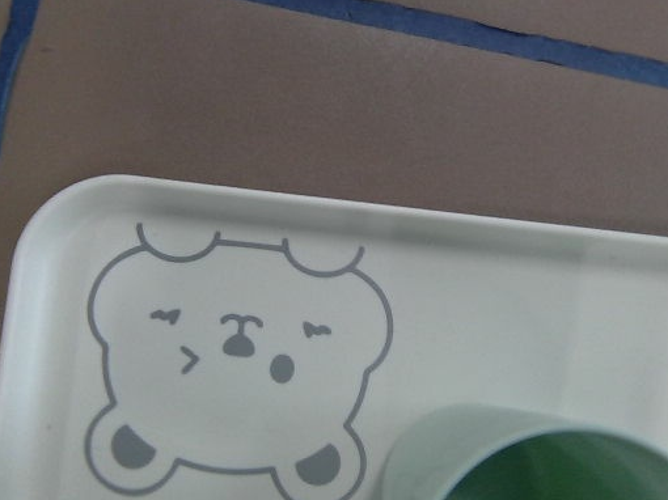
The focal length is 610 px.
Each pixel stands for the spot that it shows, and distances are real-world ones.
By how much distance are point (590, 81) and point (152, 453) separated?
0.668 feet

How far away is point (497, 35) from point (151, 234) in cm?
14.4

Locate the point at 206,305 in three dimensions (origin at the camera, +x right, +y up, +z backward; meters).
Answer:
(-0.044, -0.019, -0.207)

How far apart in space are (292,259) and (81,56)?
0.341 ft

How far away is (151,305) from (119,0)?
0.11 metres

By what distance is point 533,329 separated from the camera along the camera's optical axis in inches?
8.43

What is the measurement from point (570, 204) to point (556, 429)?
0.08 meters

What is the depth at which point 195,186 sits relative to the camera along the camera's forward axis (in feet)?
0.67

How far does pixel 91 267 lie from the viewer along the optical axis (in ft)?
0.67

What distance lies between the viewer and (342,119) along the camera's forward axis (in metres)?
0.22

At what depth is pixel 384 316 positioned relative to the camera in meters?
0.21

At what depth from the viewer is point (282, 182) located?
21.4 centimetres

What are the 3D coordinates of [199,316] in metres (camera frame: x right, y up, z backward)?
(-0.046, -0.023, -0.207)

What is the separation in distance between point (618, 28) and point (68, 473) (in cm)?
25.1

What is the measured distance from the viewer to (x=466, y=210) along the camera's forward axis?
217 millimetres

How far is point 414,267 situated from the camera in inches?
8.38

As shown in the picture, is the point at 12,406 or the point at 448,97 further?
the point at 448,97

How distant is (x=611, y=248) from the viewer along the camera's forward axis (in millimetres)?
215

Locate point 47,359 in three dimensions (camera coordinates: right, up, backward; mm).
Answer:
(-95, -36, -201)
